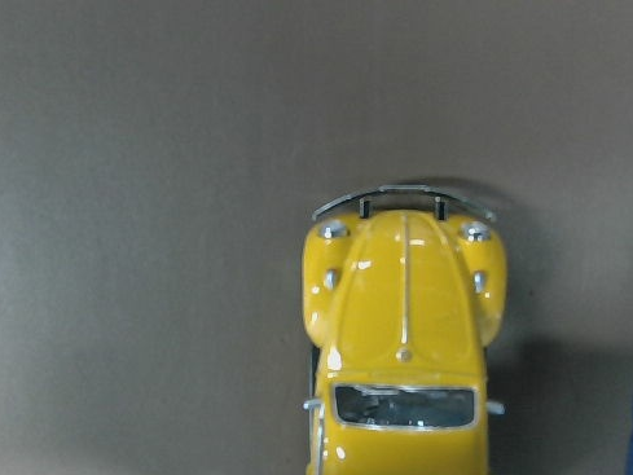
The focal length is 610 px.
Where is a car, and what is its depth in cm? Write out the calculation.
Pixel: (404, 262)
Opposite edges: (307, 402), (486, 402)
Span in the image = 486 - 307 = 179 px
True span ≈ 4.0 cm
Distance = focal length · true span / span in the image = 610 · 4.0 / 179 = 13.6 cm
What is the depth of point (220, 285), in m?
0.17
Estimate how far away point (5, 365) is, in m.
0.17
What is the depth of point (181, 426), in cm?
17.8
